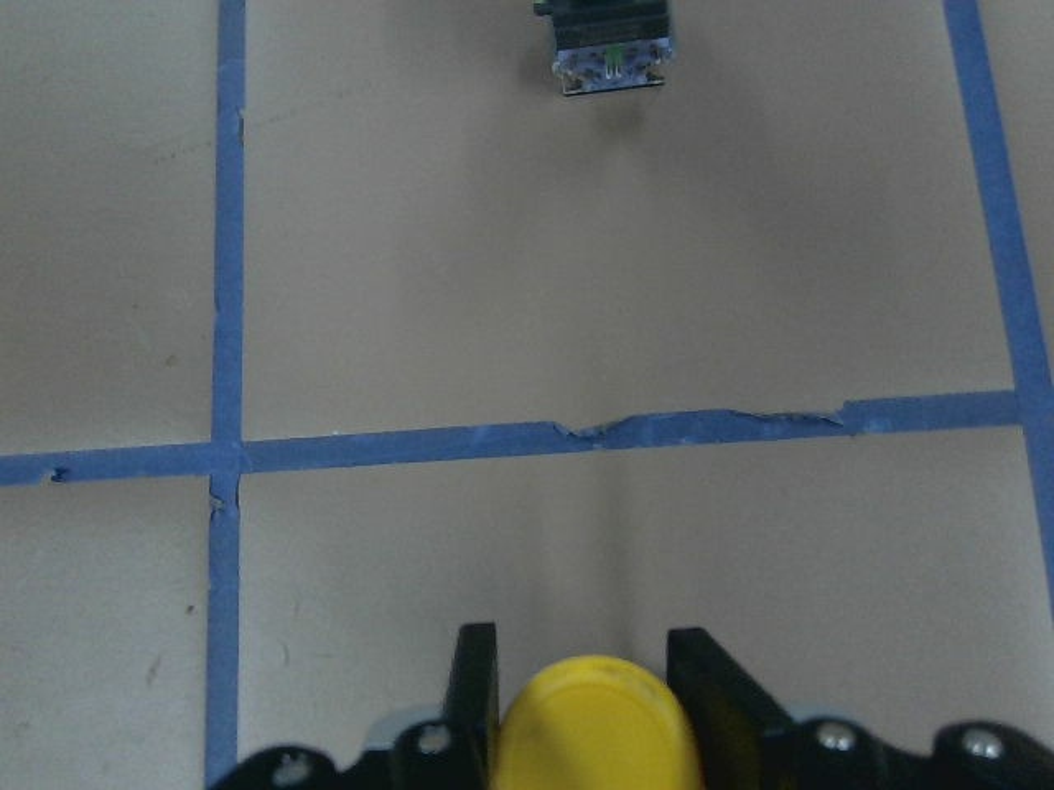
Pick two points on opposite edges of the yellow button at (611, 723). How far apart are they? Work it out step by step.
Actual size ≈ 3.3 cm
Opposite edges: (503, 723), (689, 723)
Size in pixels = 689 - 503 = 186 px
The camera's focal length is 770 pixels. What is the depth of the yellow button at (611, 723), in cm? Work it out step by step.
Depth = focal length × actual size / size in pixels = 770 × 3.3 / 186 = 13.7 cm
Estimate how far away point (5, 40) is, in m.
0.276
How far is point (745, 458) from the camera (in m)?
0.217
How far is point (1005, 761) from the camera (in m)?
0.101
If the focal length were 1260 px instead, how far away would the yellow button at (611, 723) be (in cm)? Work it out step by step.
Depth = focal length × actual size / size in pixels = 1260 × 3.3 / 186 = 22.4 cm
